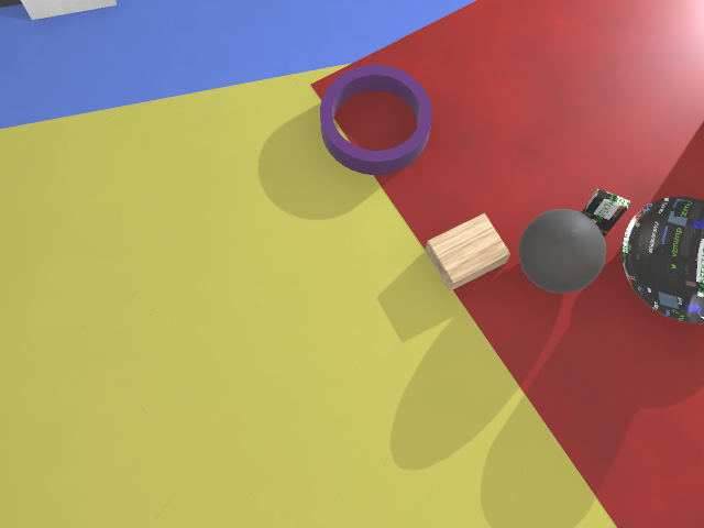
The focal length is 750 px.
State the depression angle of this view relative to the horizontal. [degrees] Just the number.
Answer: 69
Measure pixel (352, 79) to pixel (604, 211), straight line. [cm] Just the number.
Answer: 24.2
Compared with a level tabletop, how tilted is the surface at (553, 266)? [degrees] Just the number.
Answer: 51
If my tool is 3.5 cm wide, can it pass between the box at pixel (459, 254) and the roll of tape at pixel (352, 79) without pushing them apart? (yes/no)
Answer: Yes
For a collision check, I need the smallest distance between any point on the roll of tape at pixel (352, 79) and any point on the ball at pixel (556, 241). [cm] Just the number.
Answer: 11.5
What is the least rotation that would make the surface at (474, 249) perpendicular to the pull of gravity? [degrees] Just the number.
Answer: 0
